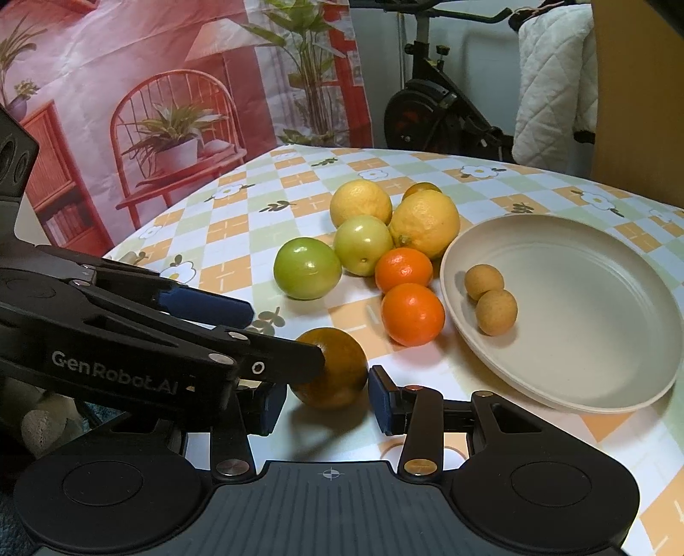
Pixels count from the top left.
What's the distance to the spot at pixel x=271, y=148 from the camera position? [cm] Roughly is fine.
Maybe 101 cm.
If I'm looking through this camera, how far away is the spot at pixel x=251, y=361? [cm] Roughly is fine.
I'd estimate 11 cm.
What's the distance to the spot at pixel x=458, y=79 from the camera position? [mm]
1137 mm, roughly.
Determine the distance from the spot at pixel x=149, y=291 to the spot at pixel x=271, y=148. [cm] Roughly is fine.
Approximately 101 cm.
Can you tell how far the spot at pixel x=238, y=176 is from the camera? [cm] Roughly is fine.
I'd estimate 55 cm.
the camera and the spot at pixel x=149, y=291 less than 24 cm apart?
yes
